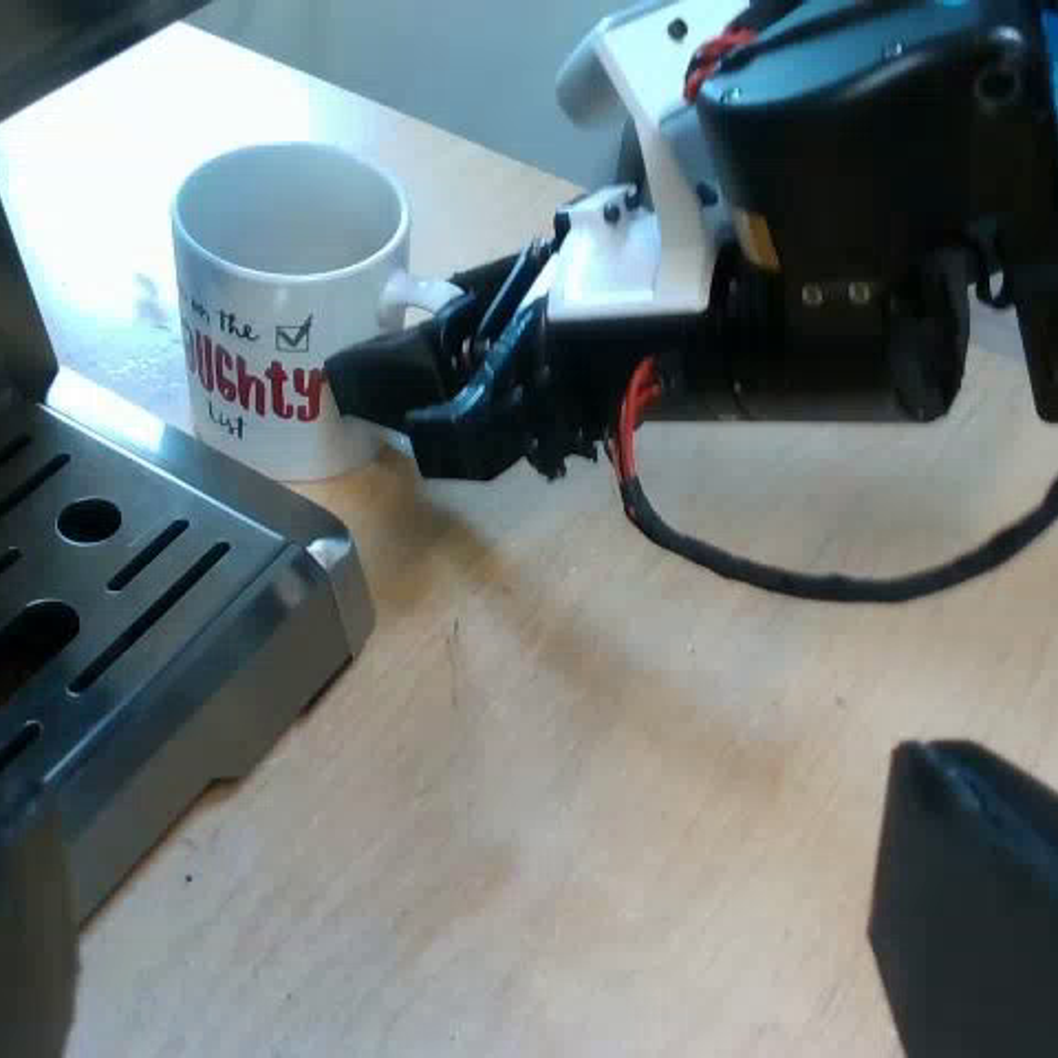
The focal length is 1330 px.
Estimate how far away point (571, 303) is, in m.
0.371
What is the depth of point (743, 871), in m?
0.400
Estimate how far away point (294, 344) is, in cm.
44.0
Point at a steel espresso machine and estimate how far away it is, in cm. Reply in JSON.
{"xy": [9, 618], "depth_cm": 37.2}
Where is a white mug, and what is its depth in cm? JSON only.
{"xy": [289, 230], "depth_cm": 49.4}
